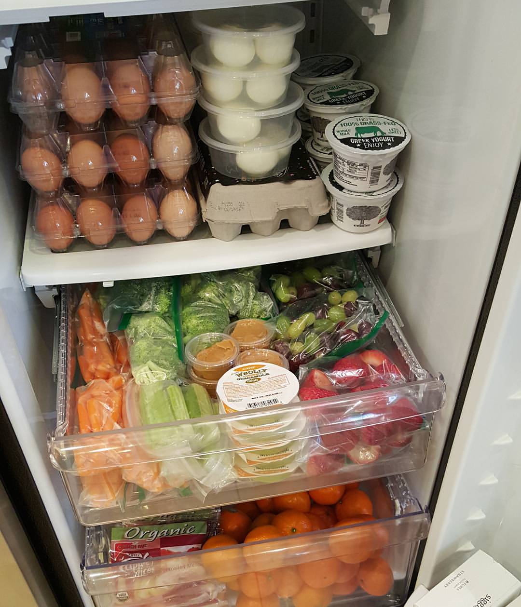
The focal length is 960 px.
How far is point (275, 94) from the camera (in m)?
1.003
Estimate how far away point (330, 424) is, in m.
1.009
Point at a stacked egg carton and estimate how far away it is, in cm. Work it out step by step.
Position in the image: (105, 128)
Opposite edges: (93, 19), (111, 241)
Apparent size = √((111 - 93)² + (241 - 19)²) = 223 px
Real size ≈ 23.3 cm
Depth = focal length × real size / apparent size = 960 × 23.3 / 223 = 100.3 cm
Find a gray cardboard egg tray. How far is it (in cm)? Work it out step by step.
Position in the image: (262, 197)
Opposite edges: (199, 202), (326, 194)
Apparent size = √((326 - 199)² + (202 - 194)²) = 127 px
Real size ≈ 13.8 cm
Depth = focal length × real size / apparent size = 960 × 13.8 / 127 = 104.3 cm
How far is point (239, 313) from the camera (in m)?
1.134
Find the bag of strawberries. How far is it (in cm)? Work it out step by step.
Position in the image: (361, 412)
Opposite edges: (341, 466), (377, 338)
Apparent size = √((377 - 341)² + (466 - 338)²) = 133 px
Real size ≈ 14.5 cm
Depth = focal length × real size / apparent size = 960 × 14.5 / 133 = 104.7 cm
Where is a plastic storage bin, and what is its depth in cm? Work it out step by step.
Position in the image: (234, 490)
Opposite edges: (52, 459), (441, 405)
Apparent size = √((441 - 52)² + (459 - 405)²) = 393 px
Real size ≈ 42.1 cm
Depth = focal length × real size / apparent size = 960 × 42.1 / 393 = 102.8 cm
